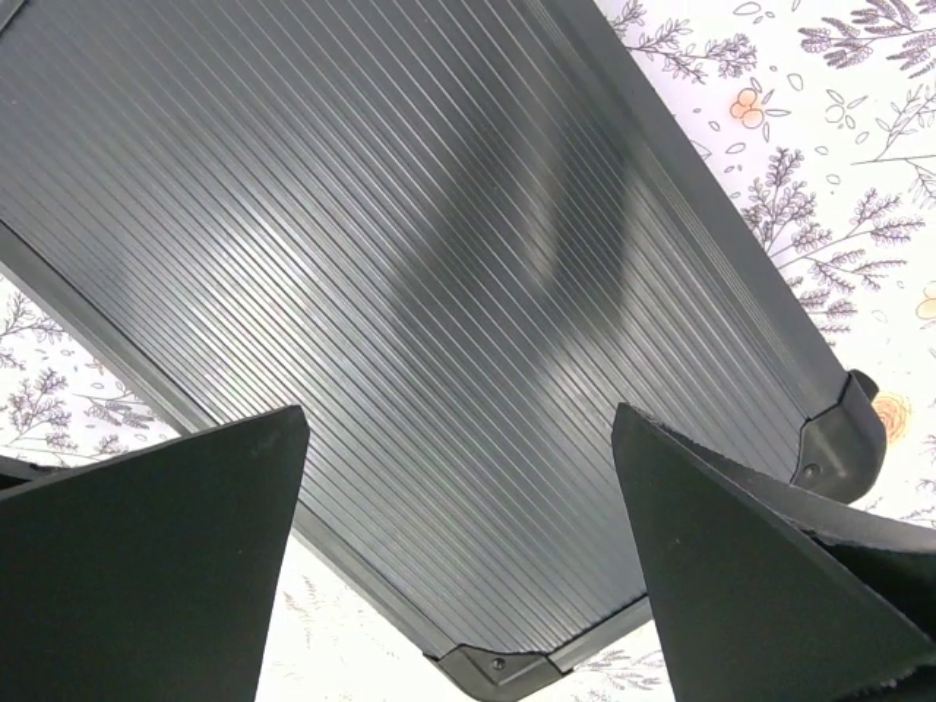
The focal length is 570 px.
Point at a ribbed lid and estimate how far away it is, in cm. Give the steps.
Pixel: (410, 294)
Edges: (177, 421), (655, 93)
Apparent span = √((655 - 177)² + (421 - 93)²) = 580 px
Physical span ≈ 19.9 cm
Distance = focal length · physical span / apparent span = 570 · 19.9 / 580 = 19.6 cm
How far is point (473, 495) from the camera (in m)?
0.219
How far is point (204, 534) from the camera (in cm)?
9.1
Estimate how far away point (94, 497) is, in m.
0.071
